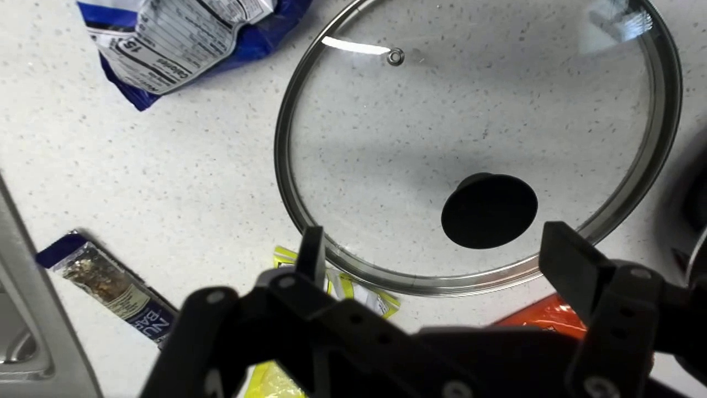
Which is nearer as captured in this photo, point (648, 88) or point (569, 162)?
point (648, 88)

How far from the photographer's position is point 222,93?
0.883ft

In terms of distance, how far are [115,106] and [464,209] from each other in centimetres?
24.1

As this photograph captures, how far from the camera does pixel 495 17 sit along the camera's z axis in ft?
0.797

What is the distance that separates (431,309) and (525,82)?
240 mm

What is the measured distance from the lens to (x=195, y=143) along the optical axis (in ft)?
0.956

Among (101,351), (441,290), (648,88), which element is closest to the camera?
(648,88)

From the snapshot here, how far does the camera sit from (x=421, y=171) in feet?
1.011

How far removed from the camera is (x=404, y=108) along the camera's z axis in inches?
10.90

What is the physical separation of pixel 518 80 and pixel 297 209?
0.605ft

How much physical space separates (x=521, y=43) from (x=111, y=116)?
0.903 feet

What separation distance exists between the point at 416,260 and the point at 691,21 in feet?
0.830

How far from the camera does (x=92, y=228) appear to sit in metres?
0.337

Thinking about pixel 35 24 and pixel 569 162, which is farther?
pixel 569 162

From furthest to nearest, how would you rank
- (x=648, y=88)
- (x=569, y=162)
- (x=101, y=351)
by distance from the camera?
(x=101, y=351) → (x=569, y=162) → (x=648, y=88)

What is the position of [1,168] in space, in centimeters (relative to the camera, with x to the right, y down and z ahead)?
(-26.6, -1.9, 30.1)

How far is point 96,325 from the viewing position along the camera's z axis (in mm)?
415

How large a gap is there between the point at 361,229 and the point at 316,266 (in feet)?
0.699

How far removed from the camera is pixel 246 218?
13.11 inches

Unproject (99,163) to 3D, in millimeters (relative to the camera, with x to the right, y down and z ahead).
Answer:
(-192, -23, 300)

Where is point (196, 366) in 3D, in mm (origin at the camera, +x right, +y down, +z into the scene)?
(-33, 35, 82)

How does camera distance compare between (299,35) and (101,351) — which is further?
(101,351)

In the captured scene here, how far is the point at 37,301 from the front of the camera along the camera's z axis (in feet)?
1.278
